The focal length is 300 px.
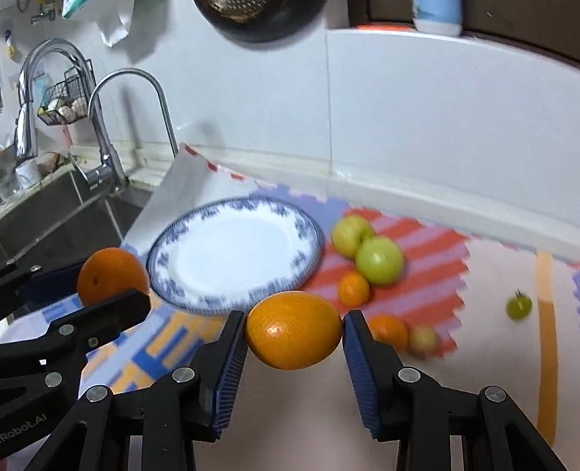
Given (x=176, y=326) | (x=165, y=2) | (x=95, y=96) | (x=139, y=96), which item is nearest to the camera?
(x=176, y=326)

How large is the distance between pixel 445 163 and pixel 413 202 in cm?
6.8

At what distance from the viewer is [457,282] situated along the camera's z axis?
29.6 cm

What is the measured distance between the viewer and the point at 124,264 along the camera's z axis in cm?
13.7

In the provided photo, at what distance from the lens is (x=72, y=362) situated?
0.254ft

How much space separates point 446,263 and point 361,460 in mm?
241

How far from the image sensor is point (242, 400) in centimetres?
21.8

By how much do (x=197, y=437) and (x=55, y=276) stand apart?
13.4cm

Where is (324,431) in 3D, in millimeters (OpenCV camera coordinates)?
(26, 149, 192)

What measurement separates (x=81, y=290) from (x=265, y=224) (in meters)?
0.30

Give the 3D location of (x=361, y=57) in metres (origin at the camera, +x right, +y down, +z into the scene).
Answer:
(0.085, -0.212, 0.306)

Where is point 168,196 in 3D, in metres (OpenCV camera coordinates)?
(-0.189, -0.061, 0.440)

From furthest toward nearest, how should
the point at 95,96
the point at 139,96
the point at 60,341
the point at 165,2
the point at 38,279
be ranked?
the point at 139,96, the point at 165,2, the point at 95,96, the point at 38,279, the point at 60,341

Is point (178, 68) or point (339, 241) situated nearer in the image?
point (339, 241)

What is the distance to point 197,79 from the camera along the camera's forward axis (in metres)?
0.45

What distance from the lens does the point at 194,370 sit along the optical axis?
0.08 metres

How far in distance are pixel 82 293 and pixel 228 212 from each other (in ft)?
1.05

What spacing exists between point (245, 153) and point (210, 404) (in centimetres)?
46.5

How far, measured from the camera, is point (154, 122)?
0.57m

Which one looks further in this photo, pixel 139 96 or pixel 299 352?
pixel 139 96

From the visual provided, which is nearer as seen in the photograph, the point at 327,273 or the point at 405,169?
the point at 327,273

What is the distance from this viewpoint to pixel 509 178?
28.8 cm

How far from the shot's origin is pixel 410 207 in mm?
374
